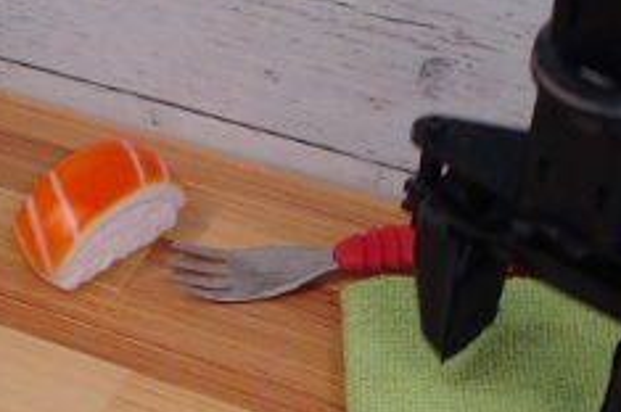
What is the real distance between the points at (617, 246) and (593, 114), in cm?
4.4
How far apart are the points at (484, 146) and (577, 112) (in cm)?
5.8
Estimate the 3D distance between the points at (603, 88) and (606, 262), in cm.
6.5
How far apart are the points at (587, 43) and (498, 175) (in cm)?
5.7
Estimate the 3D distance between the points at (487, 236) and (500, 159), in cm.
2.4
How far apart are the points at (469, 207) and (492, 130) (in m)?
0.021
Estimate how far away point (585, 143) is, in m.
0.381
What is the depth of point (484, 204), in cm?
43.4
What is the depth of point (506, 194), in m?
0.411
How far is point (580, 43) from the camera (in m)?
0.365
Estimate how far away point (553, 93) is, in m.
0.368
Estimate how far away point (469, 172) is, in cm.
41.9
